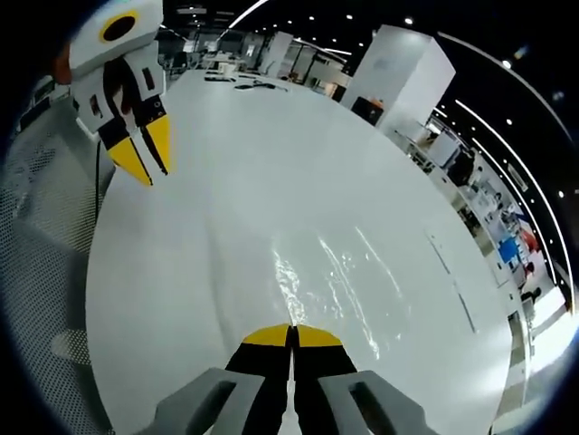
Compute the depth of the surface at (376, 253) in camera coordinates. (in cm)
It's about 26.0 cm away.
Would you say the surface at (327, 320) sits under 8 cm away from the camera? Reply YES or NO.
NO
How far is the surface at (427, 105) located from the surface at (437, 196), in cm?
Approximately 236.3 cm.
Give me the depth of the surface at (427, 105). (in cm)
Approximately 173.8 cm.
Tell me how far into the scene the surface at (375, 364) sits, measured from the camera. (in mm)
Approximately 153 mm.
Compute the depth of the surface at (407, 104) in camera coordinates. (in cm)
The surface at (407, 104) sits about 171.5 cm away.
